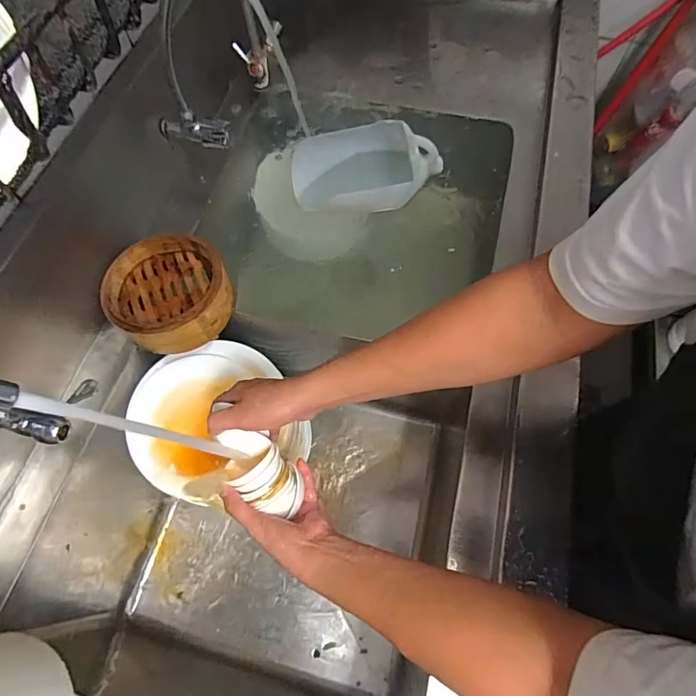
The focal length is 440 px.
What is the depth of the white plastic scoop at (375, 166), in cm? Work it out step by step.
Endpoints: (292, 189), (440, 156)
Real size ≈ 24.7 cm
Size in the image = √((440 − 292)² + (189 − 156)²) = 152 px
Depth = focal length × real size / size in the image = 440 × 24.7 / 152 = 71.5 cm
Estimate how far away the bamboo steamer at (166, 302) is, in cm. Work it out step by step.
Endpoints: (99, 294), (234, 294)
Real size ≈ 19.3 cm
Size in the image = 234 − 99 = 135 px
Depth = focal length × real size / size in the image = 440 × 19.3 / 135 = 62.9 cm
